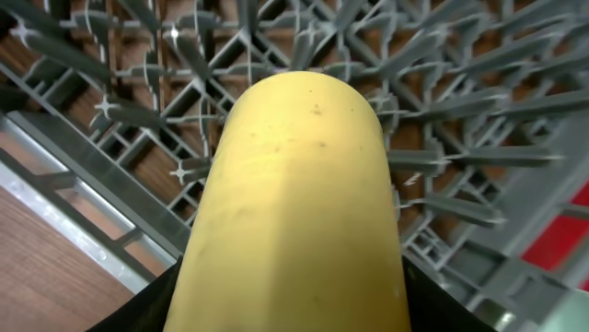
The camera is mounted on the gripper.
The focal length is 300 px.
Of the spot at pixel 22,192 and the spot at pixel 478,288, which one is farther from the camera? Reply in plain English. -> The farther one is the spot at pixel 478,288.
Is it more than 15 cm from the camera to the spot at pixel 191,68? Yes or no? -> Yes.
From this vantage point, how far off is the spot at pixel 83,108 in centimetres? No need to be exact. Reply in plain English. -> 23 cm or so.
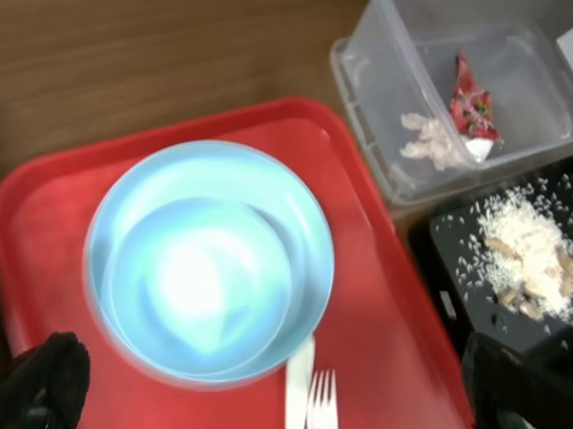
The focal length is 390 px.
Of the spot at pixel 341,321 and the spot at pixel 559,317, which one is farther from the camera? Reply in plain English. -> The farther one is the spot at pixel 559,317.
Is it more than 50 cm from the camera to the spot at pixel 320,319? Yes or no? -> No.
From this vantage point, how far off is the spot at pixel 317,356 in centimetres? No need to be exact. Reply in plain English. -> 31 cm or so.
